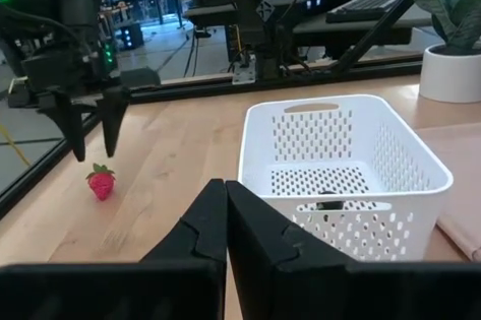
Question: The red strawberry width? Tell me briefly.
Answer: The red strawberry: about 1.3 inches.

